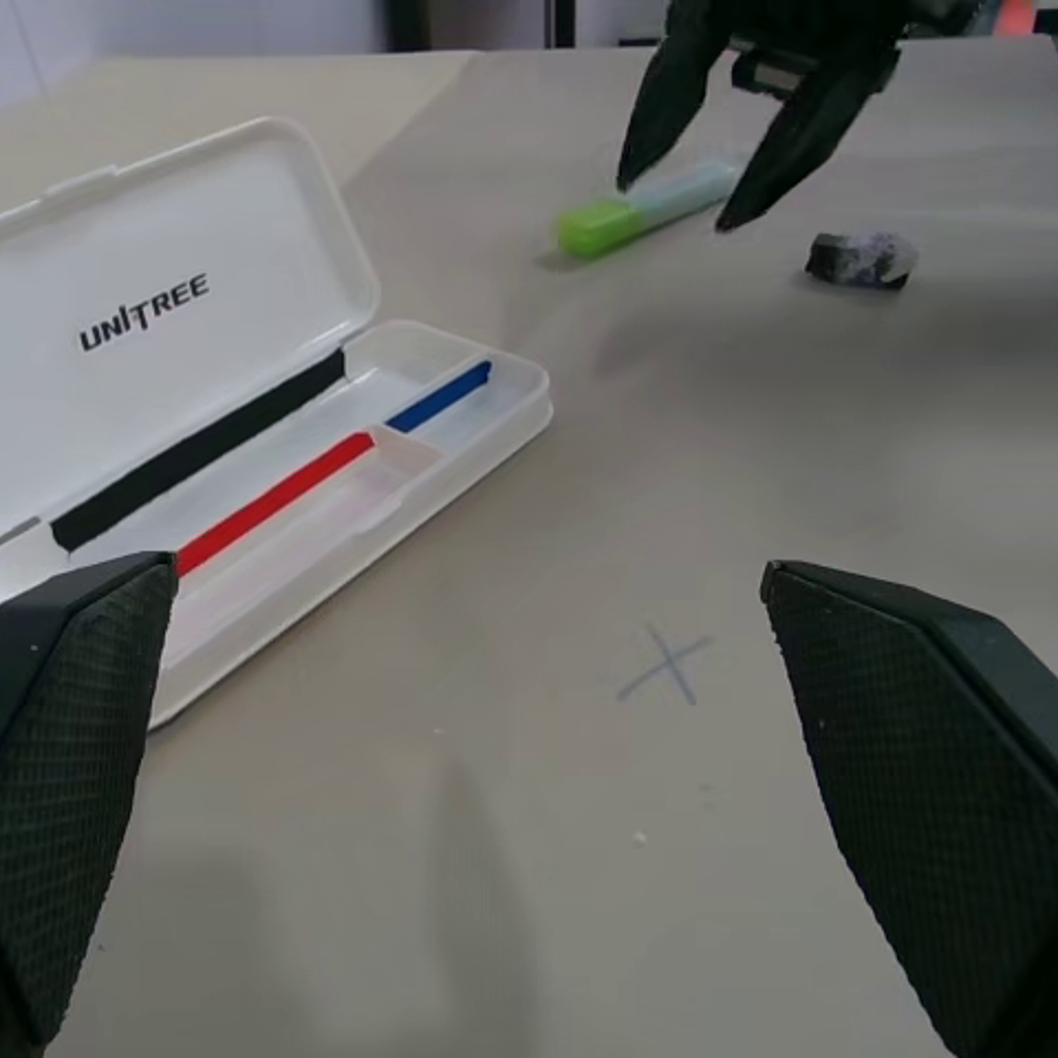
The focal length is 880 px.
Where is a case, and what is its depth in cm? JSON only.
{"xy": [137, 362], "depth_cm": 28.3}
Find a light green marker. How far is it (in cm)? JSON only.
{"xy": [602, 225], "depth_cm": 40.7}
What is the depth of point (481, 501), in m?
0.293
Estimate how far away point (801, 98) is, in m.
0.273
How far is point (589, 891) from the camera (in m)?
0.191
